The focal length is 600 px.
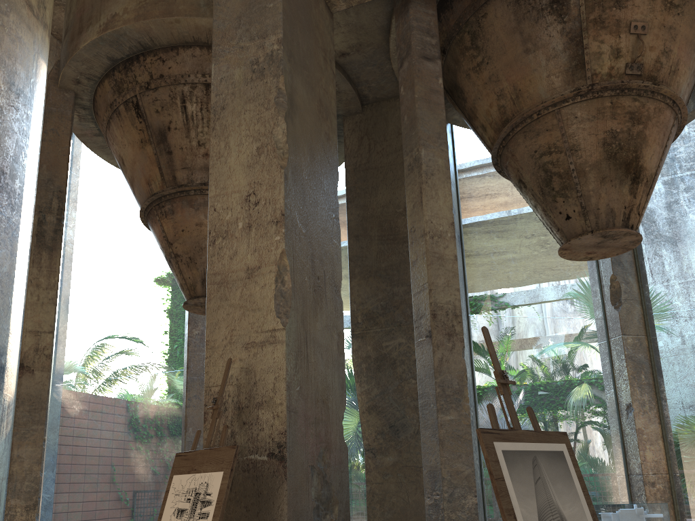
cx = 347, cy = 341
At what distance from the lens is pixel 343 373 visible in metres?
4.88

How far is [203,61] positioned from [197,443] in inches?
203

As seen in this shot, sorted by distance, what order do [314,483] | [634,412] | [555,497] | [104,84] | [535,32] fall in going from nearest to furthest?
[555,497], [314,483], [535,32], [104,84], [634,412]

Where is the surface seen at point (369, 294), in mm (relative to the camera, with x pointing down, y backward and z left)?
(-605, -7670, -284)

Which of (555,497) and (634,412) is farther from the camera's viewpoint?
(634,412)

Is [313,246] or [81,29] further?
[81,29]

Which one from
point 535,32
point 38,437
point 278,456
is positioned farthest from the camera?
point 38,437

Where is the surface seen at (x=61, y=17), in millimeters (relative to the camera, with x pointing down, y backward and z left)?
(-7135, -13164, 6314)

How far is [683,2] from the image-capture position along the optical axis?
5.62 m

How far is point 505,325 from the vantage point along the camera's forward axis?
55.0m

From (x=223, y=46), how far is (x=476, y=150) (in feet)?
62.3

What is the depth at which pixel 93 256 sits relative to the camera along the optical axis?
23519 mm

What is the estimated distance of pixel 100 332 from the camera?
22.6 meters

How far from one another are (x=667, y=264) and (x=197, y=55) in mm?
44178

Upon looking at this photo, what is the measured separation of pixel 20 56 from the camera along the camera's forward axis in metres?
10.4

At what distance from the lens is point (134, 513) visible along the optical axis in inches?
1343

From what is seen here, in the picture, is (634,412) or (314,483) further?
(634,412)

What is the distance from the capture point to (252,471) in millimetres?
3817

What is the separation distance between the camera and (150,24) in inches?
260

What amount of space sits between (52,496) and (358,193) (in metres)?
30.0

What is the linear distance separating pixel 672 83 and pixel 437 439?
4.21 m

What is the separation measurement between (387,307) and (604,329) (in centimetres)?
3297

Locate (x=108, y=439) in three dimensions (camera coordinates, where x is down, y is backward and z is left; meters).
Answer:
(5.59, -33.93, 13.57)
